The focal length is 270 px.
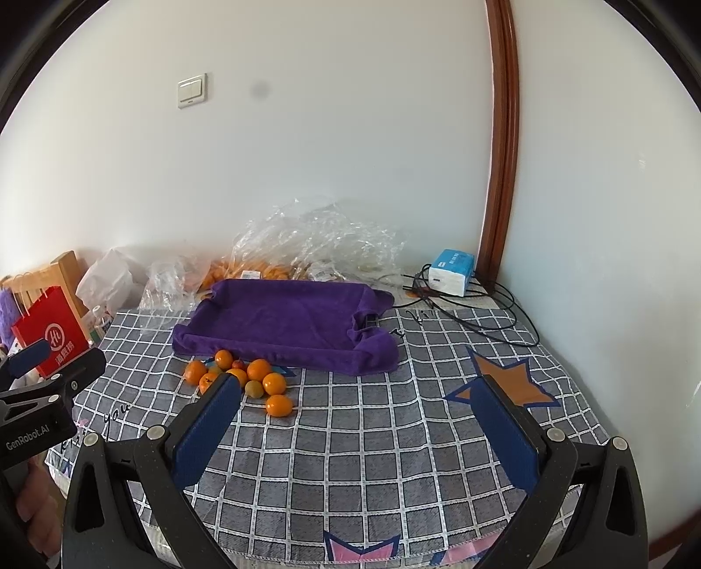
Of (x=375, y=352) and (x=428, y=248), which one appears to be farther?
(x=428, y=248)

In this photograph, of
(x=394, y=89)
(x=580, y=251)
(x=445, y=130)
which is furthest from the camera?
(x=445, y=130)

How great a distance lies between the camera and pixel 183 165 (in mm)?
545

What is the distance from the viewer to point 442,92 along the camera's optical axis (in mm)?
501

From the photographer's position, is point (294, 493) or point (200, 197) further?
point (200, 197)

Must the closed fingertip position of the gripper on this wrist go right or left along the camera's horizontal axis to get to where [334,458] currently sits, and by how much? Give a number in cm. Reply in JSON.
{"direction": "left", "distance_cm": 2.6}

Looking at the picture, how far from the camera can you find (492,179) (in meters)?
0.61

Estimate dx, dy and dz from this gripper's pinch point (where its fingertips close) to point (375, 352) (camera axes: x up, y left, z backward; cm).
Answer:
(-4.6, -2.9, -26.6)

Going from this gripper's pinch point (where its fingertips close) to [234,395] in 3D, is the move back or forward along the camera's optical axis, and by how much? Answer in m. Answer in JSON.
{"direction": "back", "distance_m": 0.028}

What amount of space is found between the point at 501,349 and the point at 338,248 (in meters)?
0.42

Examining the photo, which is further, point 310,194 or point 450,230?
point 450,230

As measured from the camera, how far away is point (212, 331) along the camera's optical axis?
46.7 cm

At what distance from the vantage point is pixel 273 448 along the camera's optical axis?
0.945ft

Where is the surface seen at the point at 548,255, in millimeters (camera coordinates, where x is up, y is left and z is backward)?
(93, -426, -479)

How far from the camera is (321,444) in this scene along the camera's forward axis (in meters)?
0.30

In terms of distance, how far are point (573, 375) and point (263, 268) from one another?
0.73 m

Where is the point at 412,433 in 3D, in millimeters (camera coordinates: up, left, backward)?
(-173, -72, -308)

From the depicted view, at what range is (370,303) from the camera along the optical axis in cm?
51.4

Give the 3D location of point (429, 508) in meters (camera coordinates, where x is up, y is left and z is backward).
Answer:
(-0.232, -0.081, -0.221)

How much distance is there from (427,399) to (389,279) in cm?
34.0

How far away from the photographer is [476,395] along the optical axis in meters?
0.10

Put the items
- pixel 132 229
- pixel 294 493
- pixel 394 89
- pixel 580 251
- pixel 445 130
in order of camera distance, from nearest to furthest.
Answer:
pixel 294 493
pixel 580 251
pixel 394 89
pixel 445 130
pixel 132 229

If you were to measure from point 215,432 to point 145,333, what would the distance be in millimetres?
533

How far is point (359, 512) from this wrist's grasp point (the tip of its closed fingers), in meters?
0.22

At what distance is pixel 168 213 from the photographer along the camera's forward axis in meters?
0.61

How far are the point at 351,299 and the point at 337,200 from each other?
26.3 cm

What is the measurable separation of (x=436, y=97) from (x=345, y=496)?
796mm
